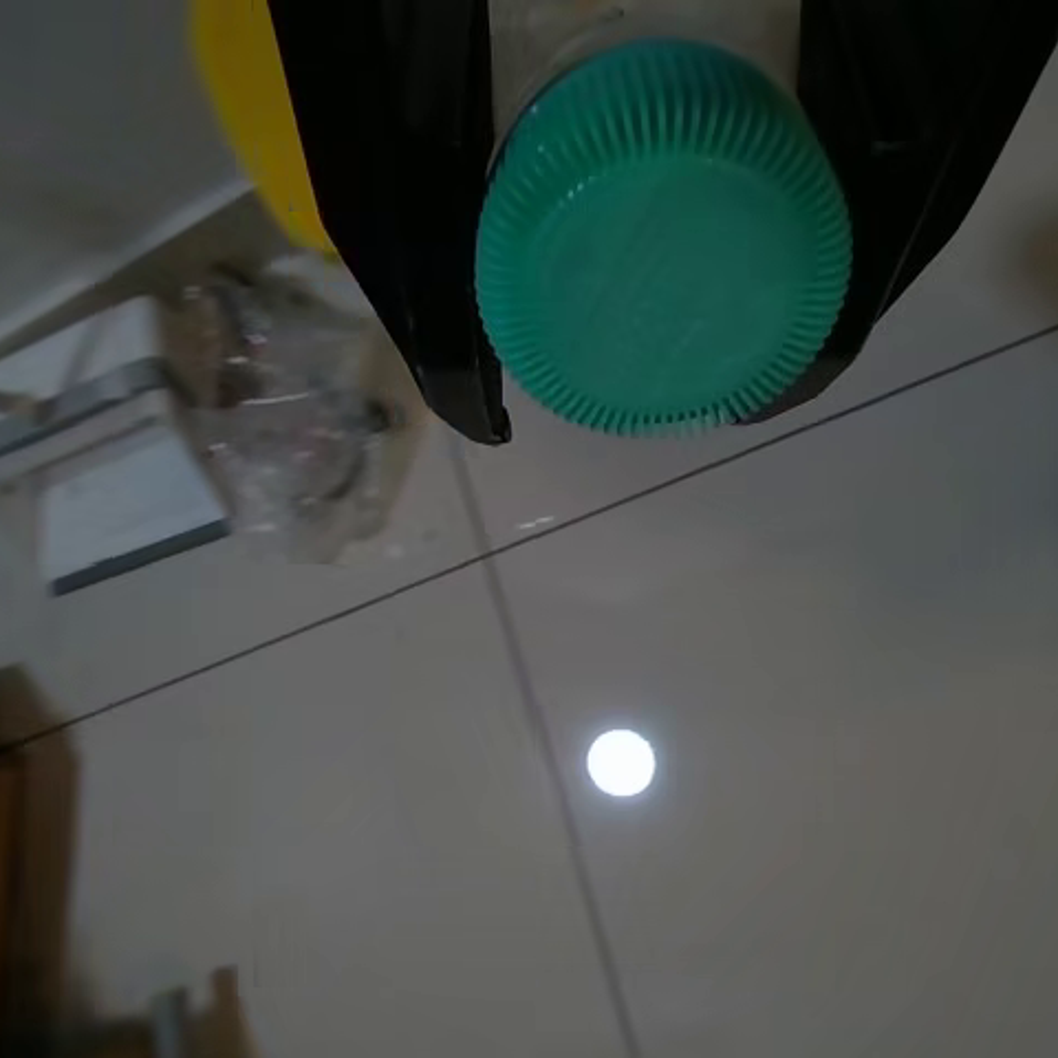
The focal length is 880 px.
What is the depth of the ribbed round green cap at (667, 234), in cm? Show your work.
True size ≈ 2.9 cm
Endpoints: (479, 234), (851, 234)
Apparent size = 851 - 479 = 372 px
Depth = focal length * true size / apparent size = 880 * 2.9 / 372 = 6.9 cm
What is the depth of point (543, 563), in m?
0.66
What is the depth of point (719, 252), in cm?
6.7
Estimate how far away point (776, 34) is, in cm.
6.9
